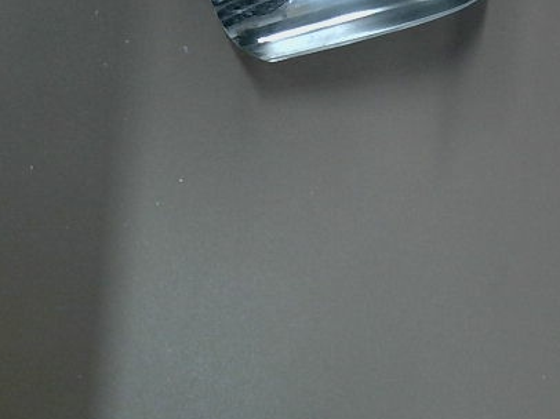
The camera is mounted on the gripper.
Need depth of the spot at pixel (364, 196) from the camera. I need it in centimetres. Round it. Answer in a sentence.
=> The estimated depth of the spot at pixel (364, 196) from the camera is 32 centimetres.
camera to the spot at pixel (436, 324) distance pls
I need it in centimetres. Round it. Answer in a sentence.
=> From the lens, the spot at pixel (436, 324) is about 34 centimetres away.
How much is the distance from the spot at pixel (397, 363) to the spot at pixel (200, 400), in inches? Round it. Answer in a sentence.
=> As the crow flies, the spot at pixel (397, 363) to the spot at pixel (200, 400) is 4 inches.
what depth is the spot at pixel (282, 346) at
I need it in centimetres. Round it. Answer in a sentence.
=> The distance from the camera to the spot at pixel (282, 346) is 33 centimetres.
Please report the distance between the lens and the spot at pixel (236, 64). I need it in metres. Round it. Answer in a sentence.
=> Measured from the camera, the spot at pixel (236, 64) is 0.31 metres away.
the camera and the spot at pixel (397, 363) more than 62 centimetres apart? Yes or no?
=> no
